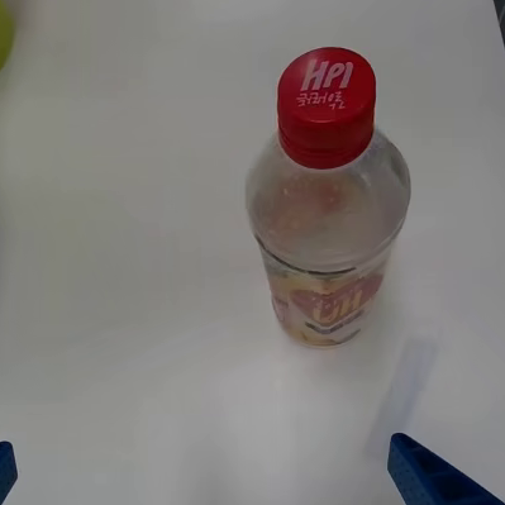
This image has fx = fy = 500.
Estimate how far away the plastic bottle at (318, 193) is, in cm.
19.9
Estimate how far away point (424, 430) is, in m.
0.31
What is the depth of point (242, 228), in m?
0.37
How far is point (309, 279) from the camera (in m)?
0.22
